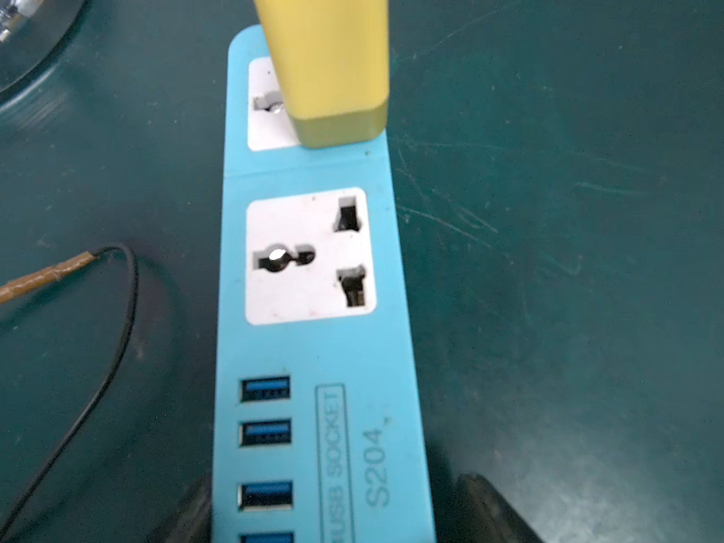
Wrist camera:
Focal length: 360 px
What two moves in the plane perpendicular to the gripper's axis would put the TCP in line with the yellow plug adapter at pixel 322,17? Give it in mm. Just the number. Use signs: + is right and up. -4, 101
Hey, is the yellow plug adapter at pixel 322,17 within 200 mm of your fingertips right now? Yes.
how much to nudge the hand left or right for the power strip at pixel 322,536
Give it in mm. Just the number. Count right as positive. -4
